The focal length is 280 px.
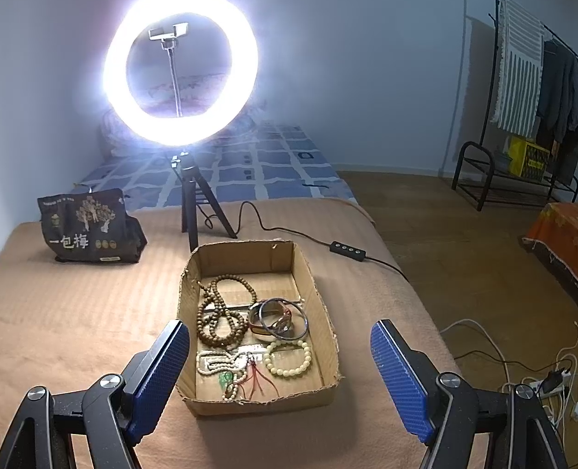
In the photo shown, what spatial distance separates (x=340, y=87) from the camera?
1542 mm

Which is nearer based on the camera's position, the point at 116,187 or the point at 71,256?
the point at 71,256

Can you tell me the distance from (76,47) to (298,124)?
4.280ft

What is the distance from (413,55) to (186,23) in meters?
1.700

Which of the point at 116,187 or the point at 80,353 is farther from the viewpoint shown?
the point at 116,187

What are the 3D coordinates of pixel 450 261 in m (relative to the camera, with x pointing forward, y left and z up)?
(1.064, -0.685, -0.108)

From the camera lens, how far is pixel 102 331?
34.2 cm

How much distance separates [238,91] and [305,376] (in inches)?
15.55

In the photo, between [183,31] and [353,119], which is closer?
[183,31]

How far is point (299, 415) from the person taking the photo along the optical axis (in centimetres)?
27.1

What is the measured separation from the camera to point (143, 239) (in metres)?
0.515

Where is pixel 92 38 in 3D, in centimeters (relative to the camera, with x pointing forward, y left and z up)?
(79.7, 85.4, 89.0)

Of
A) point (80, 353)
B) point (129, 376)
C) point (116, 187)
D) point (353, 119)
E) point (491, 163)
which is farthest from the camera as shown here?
point (353, 119)

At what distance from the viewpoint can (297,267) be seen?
43.5 centimetres

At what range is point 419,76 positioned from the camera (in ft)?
4.978

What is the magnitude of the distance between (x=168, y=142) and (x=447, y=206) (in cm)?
157.4

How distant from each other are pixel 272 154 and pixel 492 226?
128.7 cm

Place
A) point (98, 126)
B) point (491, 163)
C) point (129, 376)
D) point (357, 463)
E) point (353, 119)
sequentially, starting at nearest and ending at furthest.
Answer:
point (129, 376) < point (357, 463) < point (98, 126) < point (491, 163) < point (353, 119)

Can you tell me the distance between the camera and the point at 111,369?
29.2cm

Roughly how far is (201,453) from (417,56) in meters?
2.065

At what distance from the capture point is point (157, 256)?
50.6 centimetres

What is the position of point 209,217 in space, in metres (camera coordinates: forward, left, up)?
(0.627, 0.180, 0.040)

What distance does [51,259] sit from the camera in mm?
469
